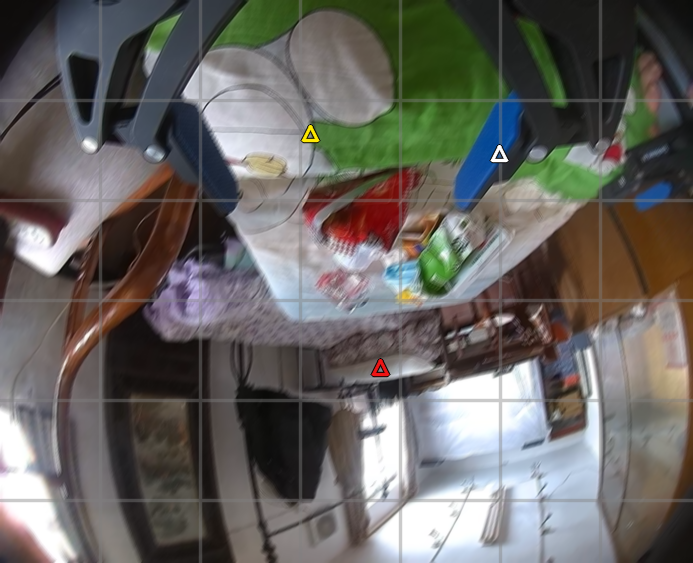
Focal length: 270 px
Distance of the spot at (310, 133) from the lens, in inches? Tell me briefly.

The depth is 5.0 inches.

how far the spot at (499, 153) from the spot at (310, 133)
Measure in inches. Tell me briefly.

They're about 3.9 inches apart.

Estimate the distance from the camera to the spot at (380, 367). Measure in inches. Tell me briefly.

68.3 inches.

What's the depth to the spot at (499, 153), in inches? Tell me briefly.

Approximately 2.7 inches.

